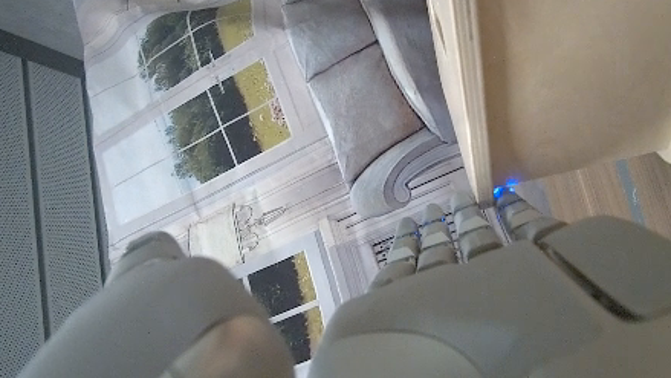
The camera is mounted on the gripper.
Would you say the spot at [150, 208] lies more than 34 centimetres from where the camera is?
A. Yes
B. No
A. Yes
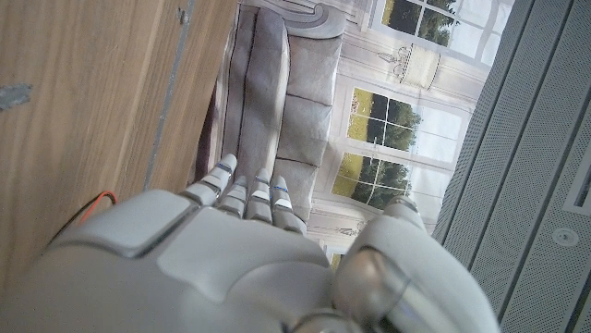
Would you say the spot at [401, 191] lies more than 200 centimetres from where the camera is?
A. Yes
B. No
B. No
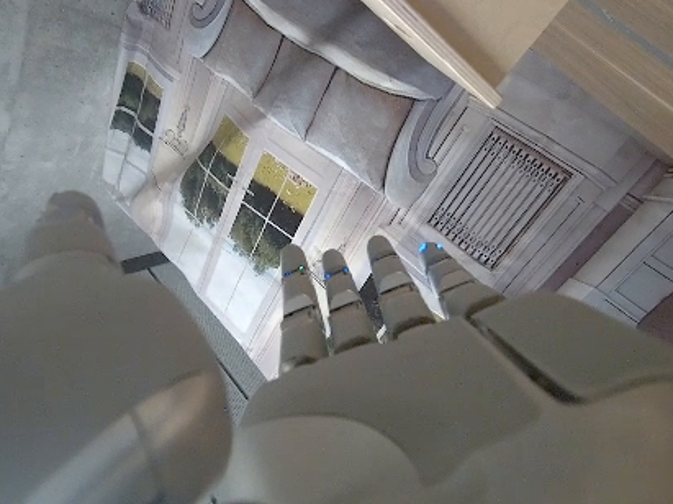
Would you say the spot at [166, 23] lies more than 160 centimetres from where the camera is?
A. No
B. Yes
A. No
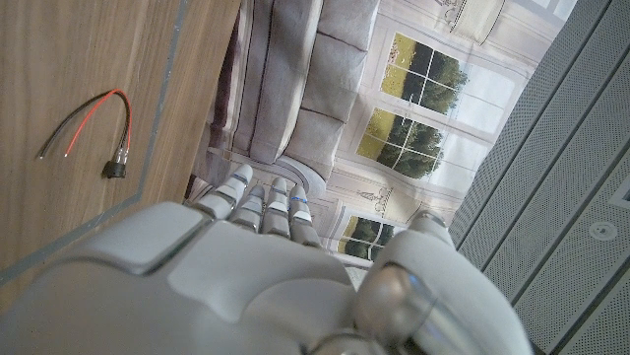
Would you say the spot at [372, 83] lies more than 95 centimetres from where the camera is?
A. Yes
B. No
B. No
